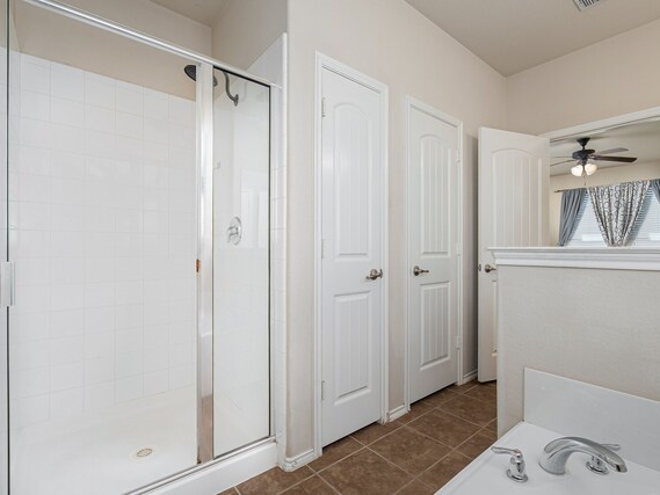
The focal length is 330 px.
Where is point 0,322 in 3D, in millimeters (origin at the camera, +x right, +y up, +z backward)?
(-1062, -244, -1111)

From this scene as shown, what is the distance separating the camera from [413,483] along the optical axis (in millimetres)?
1498

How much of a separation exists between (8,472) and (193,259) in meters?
1.41

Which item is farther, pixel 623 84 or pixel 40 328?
pixel 623 84

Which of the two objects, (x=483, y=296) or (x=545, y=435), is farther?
(x=483, y=296)

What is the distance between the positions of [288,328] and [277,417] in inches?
17.9

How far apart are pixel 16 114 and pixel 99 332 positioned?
4.04 feet

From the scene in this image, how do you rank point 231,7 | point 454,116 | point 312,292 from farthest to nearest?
point 454,116, point 231,7, point 312,292

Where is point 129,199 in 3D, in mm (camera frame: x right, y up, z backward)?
(-1271, 302, -2155)

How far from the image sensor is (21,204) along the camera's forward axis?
182cm

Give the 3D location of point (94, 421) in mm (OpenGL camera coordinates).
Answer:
(-1370, -1015, -1986)

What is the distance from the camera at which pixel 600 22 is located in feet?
7.72

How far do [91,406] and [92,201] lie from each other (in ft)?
4.00

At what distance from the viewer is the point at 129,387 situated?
215cm

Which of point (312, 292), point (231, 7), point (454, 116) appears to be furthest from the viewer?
point (454, 116)

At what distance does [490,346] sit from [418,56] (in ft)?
7.45

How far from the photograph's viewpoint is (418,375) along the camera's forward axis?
227 centimetres

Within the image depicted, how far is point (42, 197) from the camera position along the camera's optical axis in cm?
189

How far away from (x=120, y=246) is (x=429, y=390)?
7.53 ft

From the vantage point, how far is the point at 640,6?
219 centimetres

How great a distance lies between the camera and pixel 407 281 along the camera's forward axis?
219 cm

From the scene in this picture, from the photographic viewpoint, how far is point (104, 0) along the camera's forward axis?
2.06 m

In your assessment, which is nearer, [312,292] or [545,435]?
[545,435]
